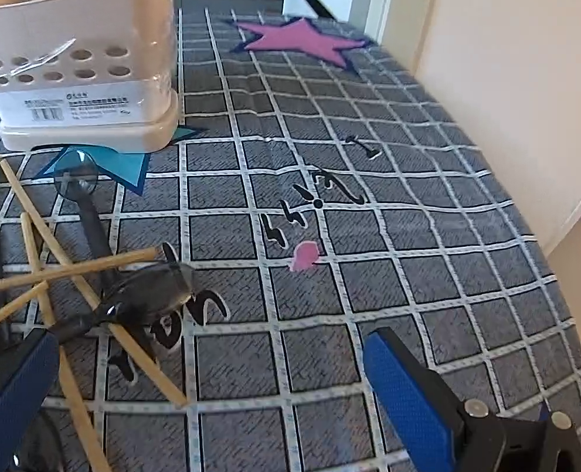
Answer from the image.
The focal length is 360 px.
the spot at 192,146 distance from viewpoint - 26.2 cm
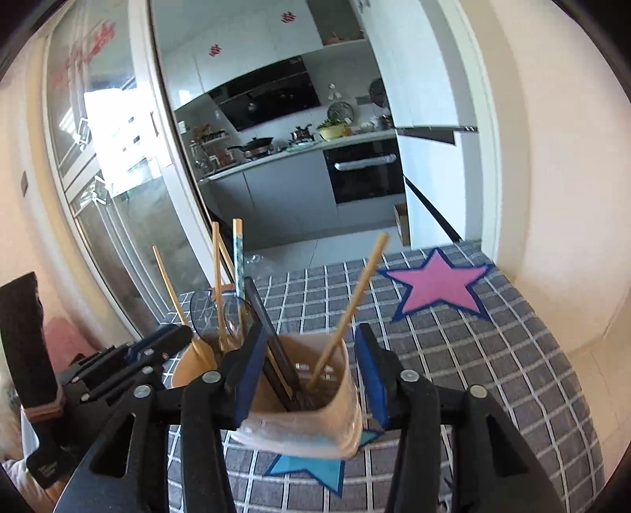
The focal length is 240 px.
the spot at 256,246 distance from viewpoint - 219.0 cm
